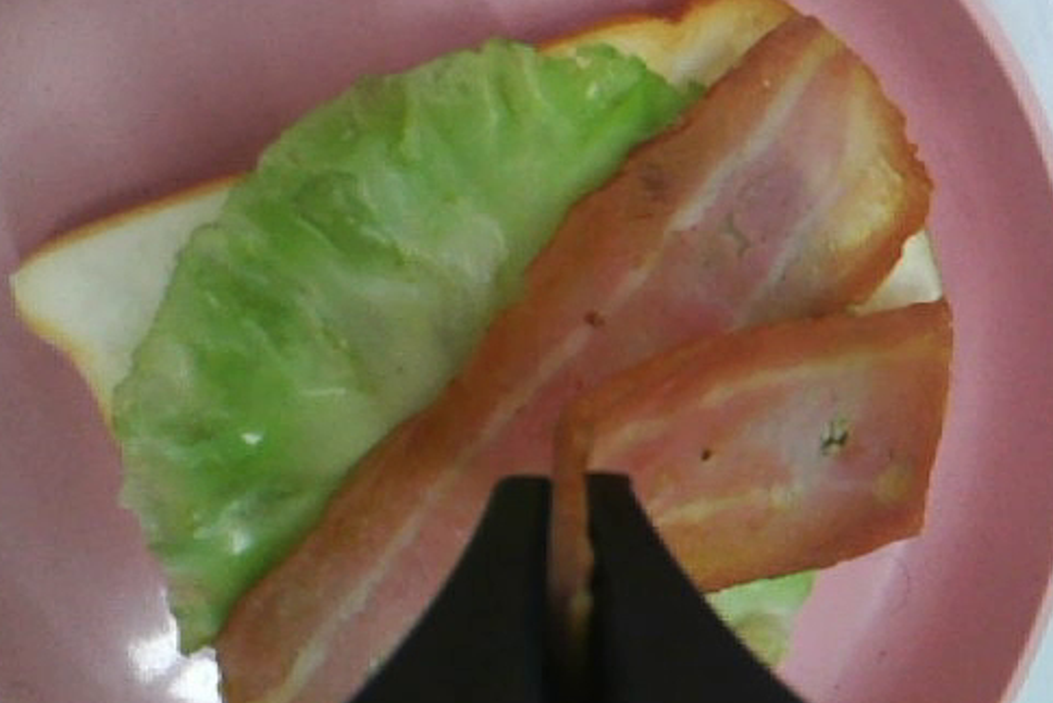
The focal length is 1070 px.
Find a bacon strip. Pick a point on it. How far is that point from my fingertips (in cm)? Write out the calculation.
Where the fingertips would meet: at (554, 552), depth ≈ 12.1 cm
Bacon strip: at (773, 207), depth ≈ 17.0 cm
Ahead = object depth - fingertip depth = 17.0 - 12.1 = 4.9 cm
Right of the fingertips ≈ 3.5 cm
Down from the fingertips ≈ -4.2 cm
Straight-line distance = √(ahead² + right² + down²) = √(4.9² + 3.5² + (-4.2)²) = 7.3 cm
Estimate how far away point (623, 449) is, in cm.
15.0
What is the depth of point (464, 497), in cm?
15.6
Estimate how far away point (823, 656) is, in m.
0.21
